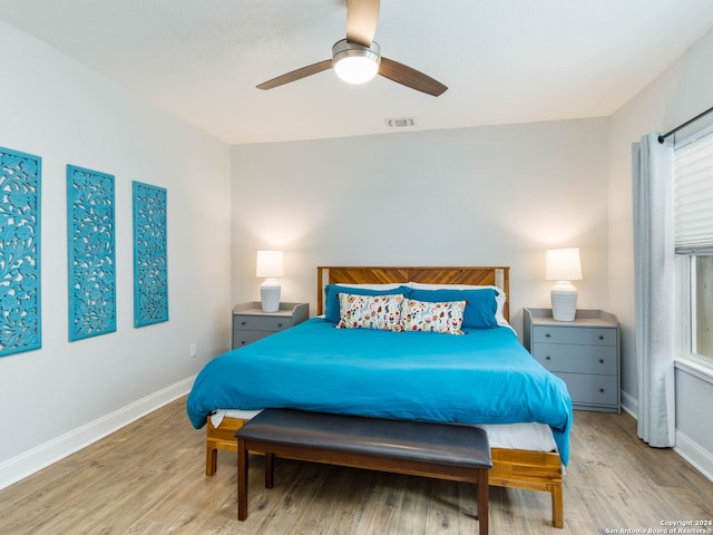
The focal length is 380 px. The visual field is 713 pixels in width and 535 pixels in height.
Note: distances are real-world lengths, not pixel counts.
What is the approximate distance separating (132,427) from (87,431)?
320 mm

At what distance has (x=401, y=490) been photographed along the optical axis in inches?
82.5

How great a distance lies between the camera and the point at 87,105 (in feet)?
8.86

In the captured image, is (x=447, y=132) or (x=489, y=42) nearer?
(x=489, y=42)

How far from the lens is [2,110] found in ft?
7.17

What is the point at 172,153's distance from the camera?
3.51 metres

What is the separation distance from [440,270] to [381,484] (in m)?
2.23

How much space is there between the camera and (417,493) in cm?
208

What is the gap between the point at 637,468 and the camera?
2.30 meters

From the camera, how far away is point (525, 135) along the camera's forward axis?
374 cm

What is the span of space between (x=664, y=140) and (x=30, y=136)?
158 inches

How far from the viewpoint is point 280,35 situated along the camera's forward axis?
89.9 inches

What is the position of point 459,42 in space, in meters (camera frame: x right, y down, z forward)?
(0.63, -1.38, 2.36)

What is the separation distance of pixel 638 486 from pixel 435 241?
2.48 meters

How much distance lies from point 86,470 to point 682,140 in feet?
13.9

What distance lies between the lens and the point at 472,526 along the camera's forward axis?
182 cm

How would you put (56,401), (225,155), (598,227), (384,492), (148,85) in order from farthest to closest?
(225,155) > (598,227) > (148,85) > (56,401) > (384,492)

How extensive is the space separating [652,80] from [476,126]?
1.40m

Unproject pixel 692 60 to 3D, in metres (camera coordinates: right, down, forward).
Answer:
(2.10, -1.29, 2.40)

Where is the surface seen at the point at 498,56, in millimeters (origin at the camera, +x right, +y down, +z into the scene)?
(928, -1379, 2512)

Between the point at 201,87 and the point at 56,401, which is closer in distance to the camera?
the point at 56,401

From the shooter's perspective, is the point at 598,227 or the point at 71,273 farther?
the point at 598,227

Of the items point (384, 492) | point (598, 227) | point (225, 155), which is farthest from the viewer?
point (225, 155)
